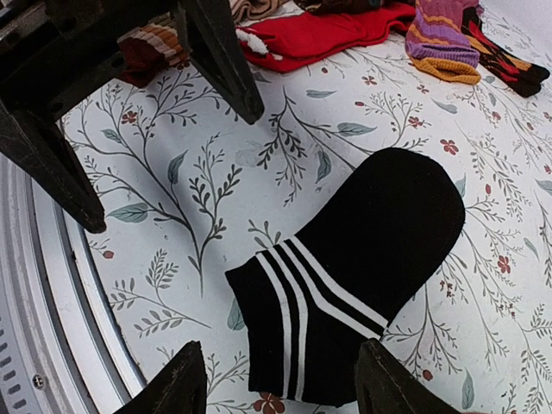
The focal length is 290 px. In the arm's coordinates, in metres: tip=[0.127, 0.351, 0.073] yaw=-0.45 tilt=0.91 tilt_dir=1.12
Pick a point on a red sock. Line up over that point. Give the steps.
Red sock: pixel (299, 40)
Where the gripper would land: (280, 351)
Gap right in the picture: about 0.023 m
Gap up in the picture: about 0.253 m
Picture right, in the arm's axes = (cos(yaw), sin(yaw)) = (cos(-0.45), sin(-0.45)) = (0.900, -0.435)
Picture up, in the arm's axes = (-sin(yaw), cos(yaw)) = (0.435, 0.900)
Move = gap right * picture right + gap up * picture up = 0.023 * (0.900, -0.435) + 0.253 * (0.435, 0.900) = (0.131, 0.218) m
New position = tip + move = (0.127, 0.351) + (0.131, 0.218) = (0.258, 0.569) m
Distance to move = sqrt(0.131^2 + 0.218^2) = 0.254 m
Lined up before the move (within 0.02 m)? 0.254 >= 0.02, so no
